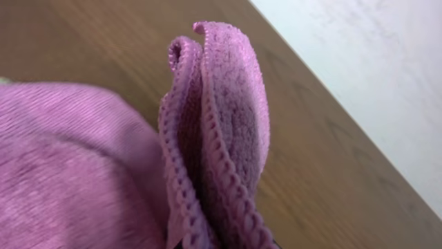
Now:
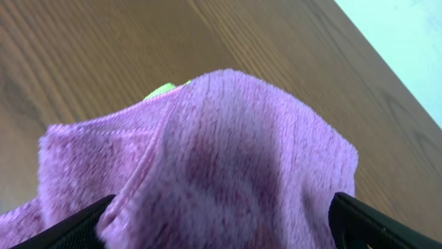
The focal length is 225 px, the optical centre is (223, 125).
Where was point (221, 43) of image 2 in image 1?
[59, 18]
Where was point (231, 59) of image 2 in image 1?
[77, 38]
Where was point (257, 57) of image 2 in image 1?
[115, 30]
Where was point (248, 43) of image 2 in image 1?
[100, 14]
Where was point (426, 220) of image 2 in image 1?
[302, 156]
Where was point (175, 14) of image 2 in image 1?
out of view
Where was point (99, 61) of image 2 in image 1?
out of view
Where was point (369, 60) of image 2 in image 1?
[249, 19]
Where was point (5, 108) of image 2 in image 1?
out of view
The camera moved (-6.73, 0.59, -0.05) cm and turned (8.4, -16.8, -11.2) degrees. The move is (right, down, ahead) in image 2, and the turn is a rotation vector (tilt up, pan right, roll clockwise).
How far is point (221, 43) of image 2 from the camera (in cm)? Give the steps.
Match in image 1: (59, 18)
Lens distortion: small
Without the rotation = (59, 18) rotated by (-8.4, 16.8, 11.2) degrees = (166, 49)
Shift in x = 166 - 221 = -55 px
Pixels from centre = 166 - 223 = -57 px
Depth = (focal length × move right - pixels from centre × move ahead) / shift = (225 × (-6.73) - (-57) × (-0.05)) / (-55) = (-1514.25 - 2.85) / (-55) = -1517.1 / (-55) = 27.6 cm
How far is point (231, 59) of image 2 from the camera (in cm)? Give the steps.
Match in image 1: (77, 38)
Lens distortion: small
Without the rotation = (77, 38) rotated by (-8.4, 16.8, 11.2) degrees = (175, 65)
Shift in x = 175 - 231 = -56 px
Pixels from centre = 175 - 223 = -48 px
Depth = (focal length × move right - pixels from centre × move ahead) / shift = (225 × (-6.73) - (-48) × (-0.05)) / (-56) = (-1514.25 - 2.4) / (-56) = -1516.65 / (-56) = 27.1 cm
